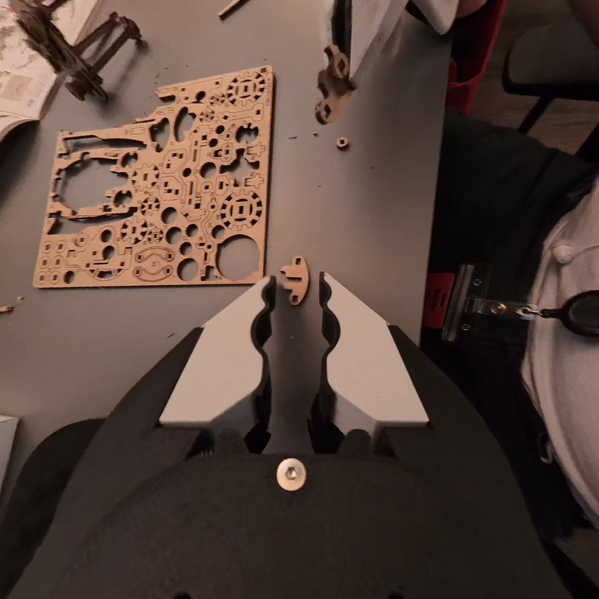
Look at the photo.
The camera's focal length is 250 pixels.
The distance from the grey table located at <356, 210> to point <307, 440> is 140 millimetres.
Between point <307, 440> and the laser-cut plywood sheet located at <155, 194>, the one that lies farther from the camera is the laser-cut plywood sheet located at <155, 194>.
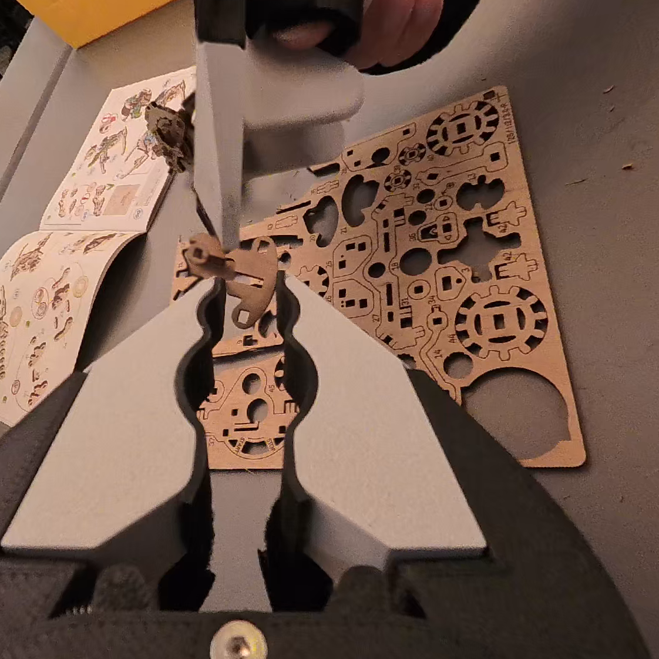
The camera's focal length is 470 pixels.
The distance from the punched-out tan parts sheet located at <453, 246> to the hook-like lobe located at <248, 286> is 94 millimetres.
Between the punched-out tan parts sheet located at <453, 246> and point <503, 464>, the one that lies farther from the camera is the punched-out tan parts sheet located at <453, 246>.
